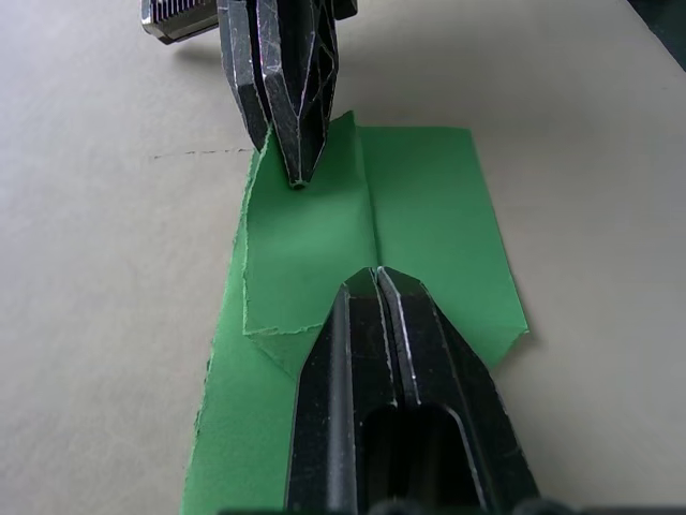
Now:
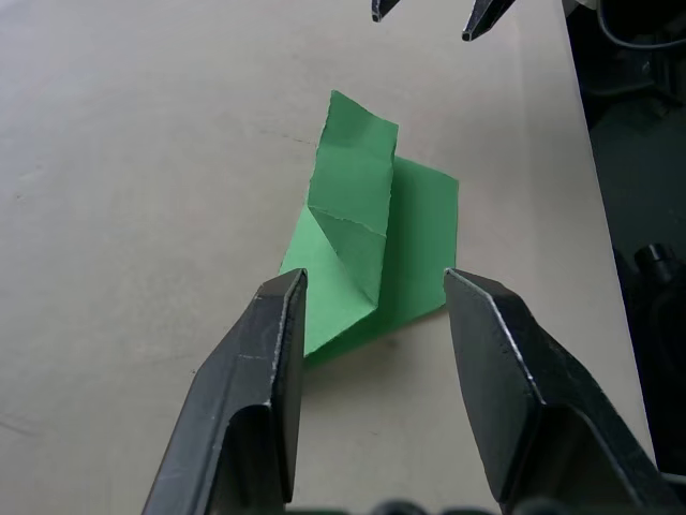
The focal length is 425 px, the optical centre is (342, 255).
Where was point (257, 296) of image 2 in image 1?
on the gripper
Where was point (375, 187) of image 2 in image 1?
moved
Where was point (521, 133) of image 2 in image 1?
[543, 20]
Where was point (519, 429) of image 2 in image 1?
on the gripper
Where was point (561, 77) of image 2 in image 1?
out of view
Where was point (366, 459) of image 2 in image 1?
out of view
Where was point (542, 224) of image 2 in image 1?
[625, 133]
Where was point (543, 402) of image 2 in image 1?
on the gripper
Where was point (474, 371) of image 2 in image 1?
on the gripper
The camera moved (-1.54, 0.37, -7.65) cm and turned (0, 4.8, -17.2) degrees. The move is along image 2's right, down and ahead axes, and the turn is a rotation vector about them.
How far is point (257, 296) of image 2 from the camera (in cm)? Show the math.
Match in image 1: it moves with the camera, so can't triangulate
Estimated depth ≈ 7.9 cm
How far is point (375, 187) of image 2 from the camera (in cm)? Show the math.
Match in image 1: it moved, so can't triangulate
Estimated depth ≈ 17.8 cm
